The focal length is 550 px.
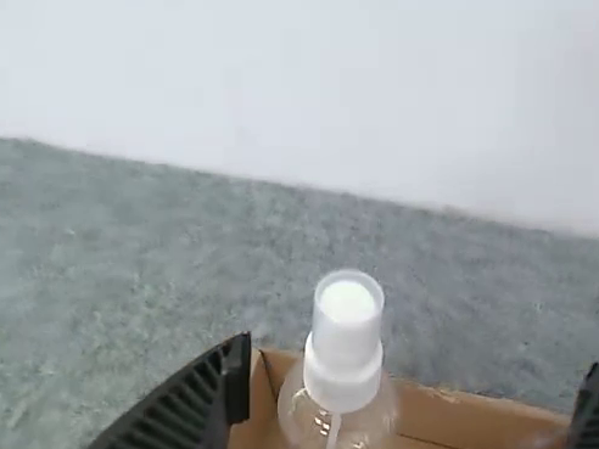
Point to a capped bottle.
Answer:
(340, 389)

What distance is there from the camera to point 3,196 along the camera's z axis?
450 millimetres

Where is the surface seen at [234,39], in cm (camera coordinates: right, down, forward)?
(-4.5, -12.7, 38.4)

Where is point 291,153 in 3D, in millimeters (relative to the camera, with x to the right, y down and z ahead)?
(-7, -59, 460)

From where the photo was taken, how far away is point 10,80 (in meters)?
0.456

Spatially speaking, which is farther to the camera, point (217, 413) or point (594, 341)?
point (594, 341)

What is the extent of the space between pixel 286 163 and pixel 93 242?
0.547ft

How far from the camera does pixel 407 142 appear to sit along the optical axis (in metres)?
0.424

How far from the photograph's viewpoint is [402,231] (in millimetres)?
430

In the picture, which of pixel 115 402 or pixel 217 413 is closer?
pixel 217 413

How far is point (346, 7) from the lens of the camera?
1.132ft

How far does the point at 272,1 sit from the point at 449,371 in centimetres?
26.4

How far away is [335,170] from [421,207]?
3.12 inches

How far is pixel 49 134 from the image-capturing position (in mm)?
497

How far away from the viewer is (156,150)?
1.601 ft

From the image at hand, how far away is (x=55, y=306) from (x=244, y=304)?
12.9 cm

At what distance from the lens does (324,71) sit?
1.279 ft

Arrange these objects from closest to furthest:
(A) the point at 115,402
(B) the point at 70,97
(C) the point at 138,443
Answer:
1. (C) the point at 138,443
2. (A) the point at 115,402
3. (B) the point at 70,97
